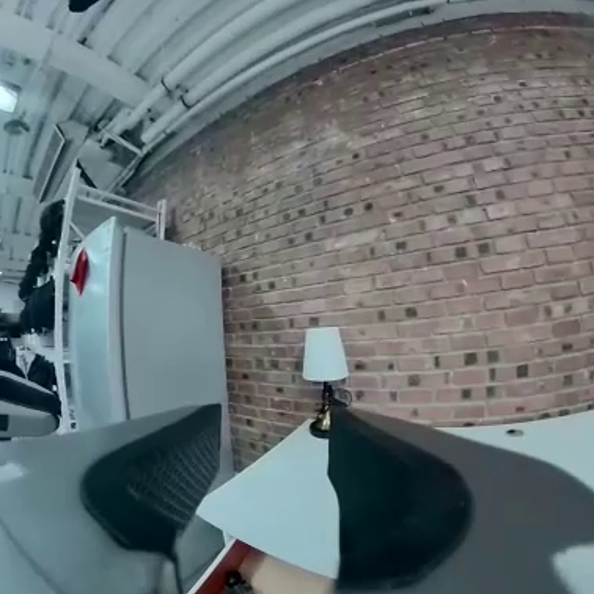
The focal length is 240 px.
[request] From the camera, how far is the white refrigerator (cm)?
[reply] 75.5 centimetres
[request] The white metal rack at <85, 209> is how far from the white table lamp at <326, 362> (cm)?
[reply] 147.0 centimetres
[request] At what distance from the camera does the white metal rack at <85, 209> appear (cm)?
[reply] 112.2 centimetres
